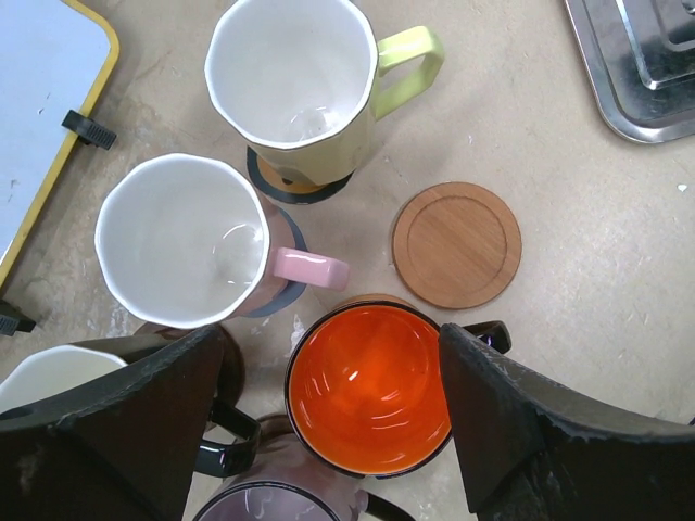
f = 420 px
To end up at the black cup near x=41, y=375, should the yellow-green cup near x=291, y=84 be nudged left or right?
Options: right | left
left
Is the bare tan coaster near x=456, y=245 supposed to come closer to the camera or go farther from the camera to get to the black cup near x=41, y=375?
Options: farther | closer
closer
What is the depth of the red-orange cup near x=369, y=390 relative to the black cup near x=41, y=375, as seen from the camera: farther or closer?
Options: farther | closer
farther
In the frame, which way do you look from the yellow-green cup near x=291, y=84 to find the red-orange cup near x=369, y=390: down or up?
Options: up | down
down
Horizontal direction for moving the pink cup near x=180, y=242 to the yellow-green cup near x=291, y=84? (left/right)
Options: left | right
right
